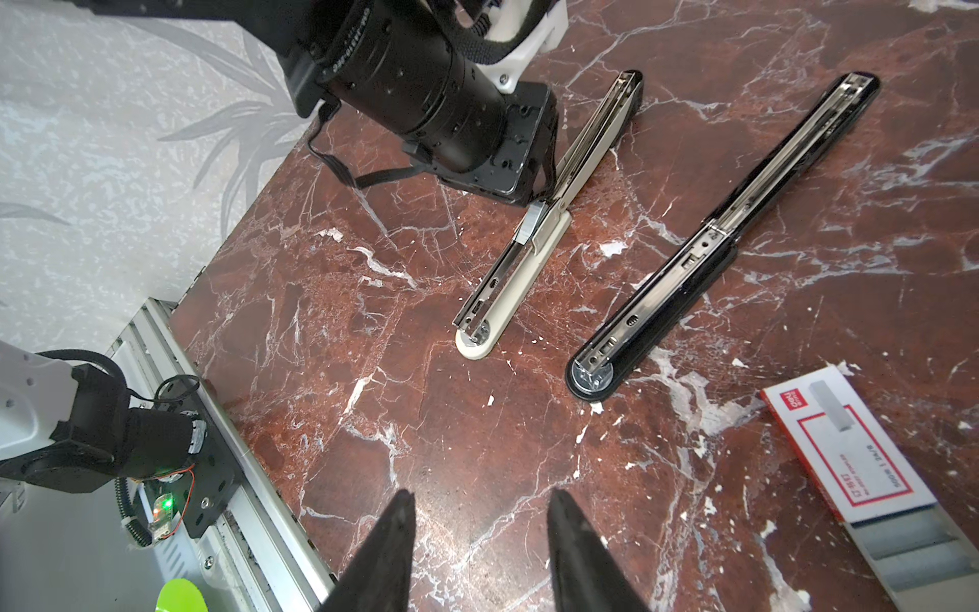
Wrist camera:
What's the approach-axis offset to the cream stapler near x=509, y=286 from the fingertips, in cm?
about 21.7 cm

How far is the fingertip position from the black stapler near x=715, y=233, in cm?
about 24.4 cm

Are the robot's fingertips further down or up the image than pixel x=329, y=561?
up

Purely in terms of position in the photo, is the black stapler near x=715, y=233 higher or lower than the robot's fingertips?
higher

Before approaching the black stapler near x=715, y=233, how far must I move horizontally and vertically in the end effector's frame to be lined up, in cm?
right 17.0 cm, up 2.3 cm

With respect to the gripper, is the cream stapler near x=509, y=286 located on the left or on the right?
right

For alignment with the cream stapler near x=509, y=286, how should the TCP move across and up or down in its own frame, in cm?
right 3.2 cm, down 3.3 cm

